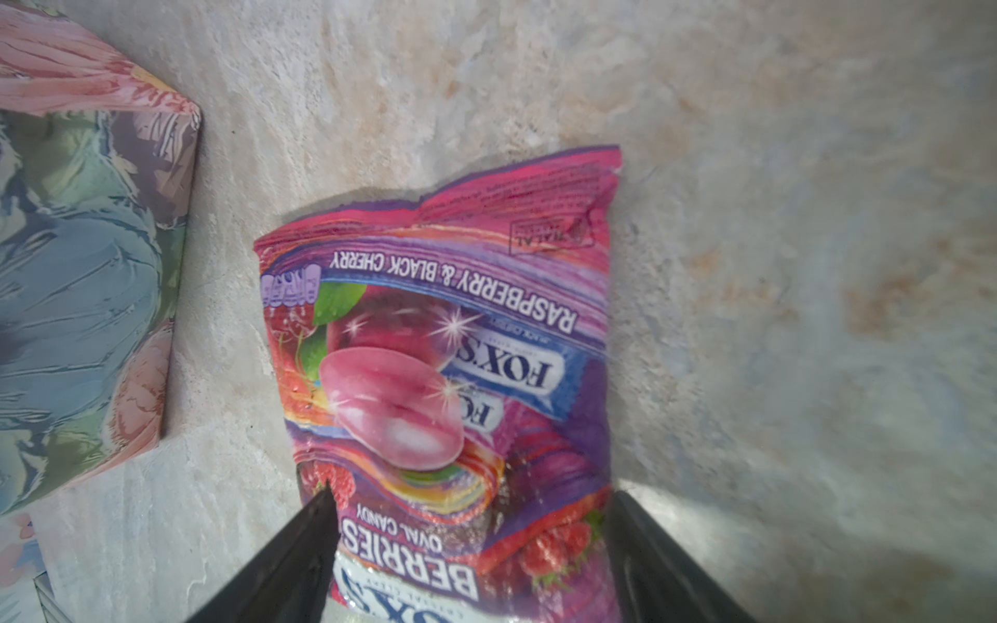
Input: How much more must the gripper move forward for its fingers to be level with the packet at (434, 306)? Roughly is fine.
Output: 0.02 m
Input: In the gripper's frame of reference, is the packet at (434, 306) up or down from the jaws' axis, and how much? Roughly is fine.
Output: 0.05 m up
